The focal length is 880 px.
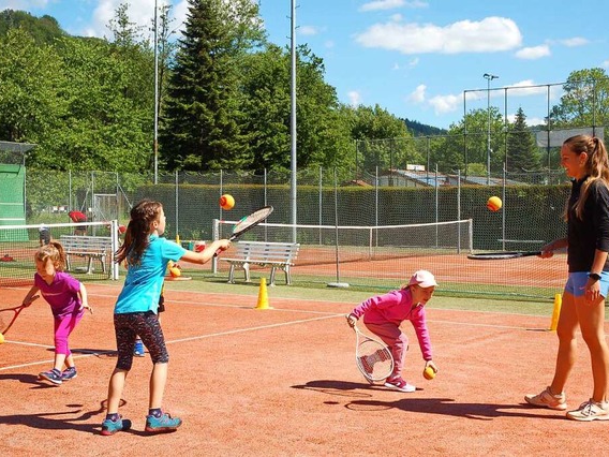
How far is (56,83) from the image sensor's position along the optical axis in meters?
50.2

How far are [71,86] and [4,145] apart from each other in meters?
17.4

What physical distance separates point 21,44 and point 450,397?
46787 mm

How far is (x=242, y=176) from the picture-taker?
3568cm

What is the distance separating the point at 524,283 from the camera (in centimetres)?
2014

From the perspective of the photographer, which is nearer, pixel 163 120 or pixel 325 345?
pixel 325 345

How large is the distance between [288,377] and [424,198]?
85.0ft

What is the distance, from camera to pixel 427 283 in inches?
295

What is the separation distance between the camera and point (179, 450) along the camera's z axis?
5.81 meters

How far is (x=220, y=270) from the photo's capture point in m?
22.9

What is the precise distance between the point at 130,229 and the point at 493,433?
295 centimetres

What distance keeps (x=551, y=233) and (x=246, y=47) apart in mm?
44768

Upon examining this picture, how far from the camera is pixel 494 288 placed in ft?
62.1

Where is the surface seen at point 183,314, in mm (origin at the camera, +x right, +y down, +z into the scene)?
(-1855, 1327, 13527)

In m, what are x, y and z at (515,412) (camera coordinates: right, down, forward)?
(1.65, 1.44, 6.88)

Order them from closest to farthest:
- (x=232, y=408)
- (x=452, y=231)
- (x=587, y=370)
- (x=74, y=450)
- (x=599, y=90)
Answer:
(x=74, y=450), (x=232, y=408), (x=587, y=370), (x=452, y=231), (x=599, y=90)

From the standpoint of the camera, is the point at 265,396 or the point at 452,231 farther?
the point at 452,231

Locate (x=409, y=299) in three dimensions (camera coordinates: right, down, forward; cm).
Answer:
(91, 62, 766)

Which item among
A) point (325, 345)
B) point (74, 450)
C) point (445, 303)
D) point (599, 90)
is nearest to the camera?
point (74, 450)

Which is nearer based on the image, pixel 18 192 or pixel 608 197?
pixel 608 197

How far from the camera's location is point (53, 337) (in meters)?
11.1

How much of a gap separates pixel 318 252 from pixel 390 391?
2184 cm

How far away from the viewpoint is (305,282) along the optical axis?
1949 cm
